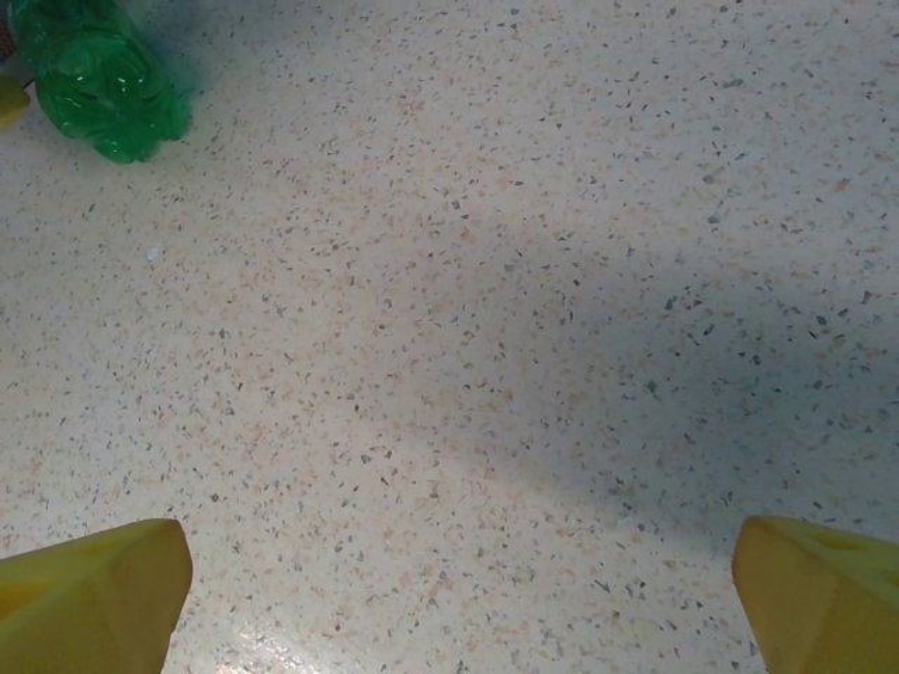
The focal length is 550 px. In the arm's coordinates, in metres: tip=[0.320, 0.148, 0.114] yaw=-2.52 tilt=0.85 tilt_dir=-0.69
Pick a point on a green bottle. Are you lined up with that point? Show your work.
Green bottle: at (107, 94)
Where the gripper would land if lowered vertically: (544, 546)
Error right in the image ≈ -0.198 m
Error up in the image ≈ 0.212 m
Image right, in the arm's axes = (cos(yaw), sin(yaw)) = (cos(-2.52), sin(-2.52)) = (-0.813, -0.582)
Image up, in the arm's axes = (-sin(yaw), cos(yaw)) = (0.582, -0.813)
Move = error right × image right + error up × image up = -0.198 × (-0.813, -0.582) + 0.212 × (0.582, -0.813) = (0.284, -0.057) m
New position = tip + move = (0.320, 0.148) + (0.284, -0.057) = (0.604, 0.091) m
Distance to move = √(0.284² + (-0.057)²) = 0.290 m
Lined up (within 0.02 m)? 0.290 ≥ 0.02, so no
